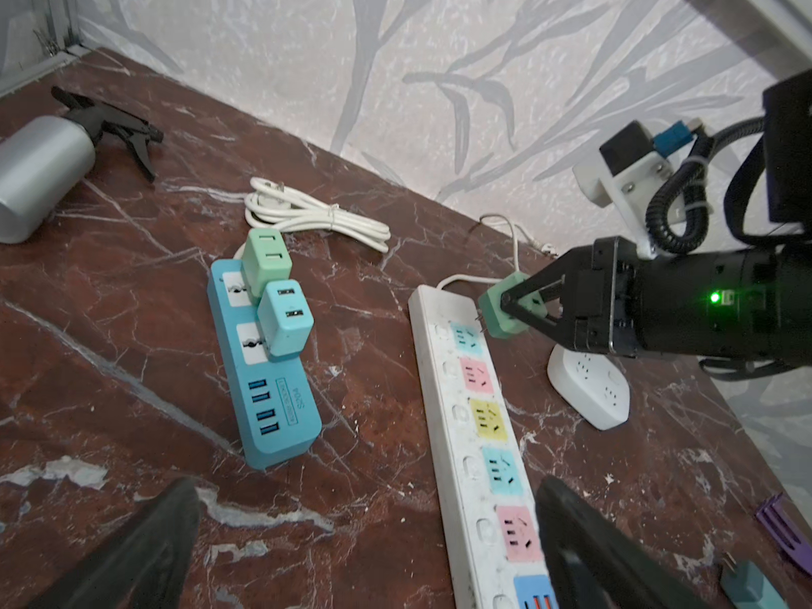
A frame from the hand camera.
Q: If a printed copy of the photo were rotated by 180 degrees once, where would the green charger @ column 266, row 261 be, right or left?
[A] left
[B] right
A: [B]
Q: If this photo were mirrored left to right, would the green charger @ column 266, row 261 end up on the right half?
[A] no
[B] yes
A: [B]
